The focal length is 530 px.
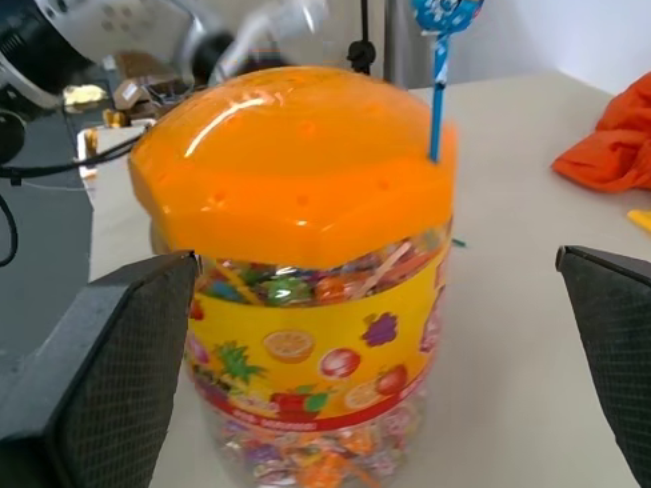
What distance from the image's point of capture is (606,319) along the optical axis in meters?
0.084

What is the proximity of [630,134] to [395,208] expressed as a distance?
511 mm

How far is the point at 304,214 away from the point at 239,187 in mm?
27

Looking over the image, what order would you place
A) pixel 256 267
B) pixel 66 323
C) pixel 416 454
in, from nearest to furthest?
pixel 66 323 → pixel 256 267 → pixel 416 454

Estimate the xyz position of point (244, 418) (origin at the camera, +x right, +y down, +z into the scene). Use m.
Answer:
(-0.038, 0.081, 0.249)

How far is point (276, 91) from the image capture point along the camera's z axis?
22.7cm

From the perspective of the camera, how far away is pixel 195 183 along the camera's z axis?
19.4 centimetres

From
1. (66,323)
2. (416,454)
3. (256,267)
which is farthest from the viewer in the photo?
(416,454)

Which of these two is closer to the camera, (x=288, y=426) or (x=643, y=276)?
(x=643, y=276)

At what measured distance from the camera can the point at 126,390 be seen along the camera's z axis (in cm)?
7.2

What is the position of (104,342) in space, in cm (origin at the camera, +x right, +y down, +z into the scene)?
(-2.7, 1.2, 6.7)

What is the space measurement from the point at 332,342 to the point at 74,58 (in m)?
0.282

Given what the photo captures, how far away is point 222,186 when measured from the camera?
191mm

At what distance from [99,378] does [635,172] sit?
0.592m

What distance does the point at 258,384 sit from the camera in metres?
0.230

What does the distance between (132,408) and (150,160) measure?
6.12 inches

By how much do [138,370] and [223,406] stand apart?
7.35 inches

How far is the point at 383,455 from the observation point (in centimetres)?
27.8

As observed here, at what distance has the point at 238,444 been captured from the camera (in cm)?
27.3

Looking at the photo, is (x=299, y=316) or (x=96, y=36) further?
(x=96, y=36)

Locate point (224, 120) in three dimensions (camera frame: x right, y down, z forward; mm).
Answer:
(-40, -50, 213)

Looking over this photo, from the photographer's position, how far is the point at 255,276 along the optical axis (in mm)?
198

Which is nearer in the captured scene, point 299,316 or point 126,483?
point 126,483
